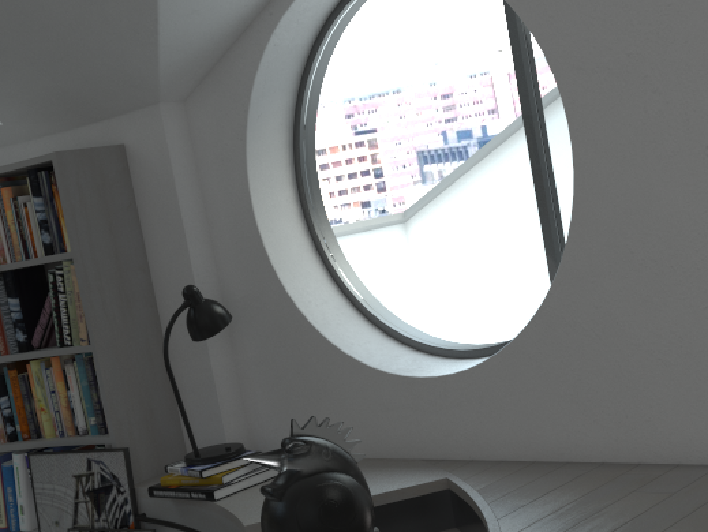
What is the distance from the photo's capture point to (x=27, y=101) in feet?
16.4

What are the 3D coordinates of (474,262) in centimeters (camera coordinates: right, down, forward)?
(240, -6, 2424)

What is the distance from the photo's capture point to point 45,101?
4978mm

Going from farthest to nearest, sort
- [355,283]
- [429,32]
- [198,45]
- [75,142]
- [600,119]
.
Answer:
[429,32]
[355,283]
[75,142]
[198,45]
[600,119]

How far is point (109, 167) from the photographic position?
16.1 ft

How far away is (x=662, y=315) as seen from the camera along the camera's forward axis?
360 cm

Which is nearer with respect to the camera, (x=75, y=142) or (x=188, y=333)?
(x=188, y=333)

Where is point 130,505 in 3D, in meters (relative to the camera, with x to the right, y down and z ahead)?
(-0.89, 0.95, 4.75)

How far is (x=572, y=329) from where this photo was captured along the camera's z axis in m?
3.82

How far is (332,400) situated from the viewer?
460 cm

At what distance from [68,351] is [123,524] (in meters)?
0.73

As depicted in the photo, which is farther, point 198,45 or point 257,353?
point 257,353

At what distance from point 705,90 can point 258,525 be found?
6.22ft

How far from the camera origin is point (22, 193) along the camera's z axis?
5.03m

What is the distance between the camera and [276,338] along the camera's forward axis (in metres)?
4.76

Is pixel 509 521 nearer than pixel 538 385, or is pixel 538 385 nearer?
pixel 509 521

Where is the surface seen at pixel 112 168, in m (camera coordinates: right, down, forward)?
(-0.98, -0.40, 4.93)

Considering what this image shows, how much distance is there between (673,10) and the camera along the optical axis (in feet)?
11.3

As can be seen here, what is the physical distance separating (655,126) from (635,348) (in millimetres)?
672

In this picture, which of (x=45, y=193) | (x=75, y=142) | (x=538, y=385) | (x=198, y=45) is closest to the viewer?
(x=538, y=385)

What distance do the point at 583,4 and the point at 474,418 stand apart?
1.42 meters

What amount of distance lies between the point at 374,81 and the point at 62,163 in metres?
30.0

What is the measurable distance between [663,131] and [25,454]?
3.04 metres
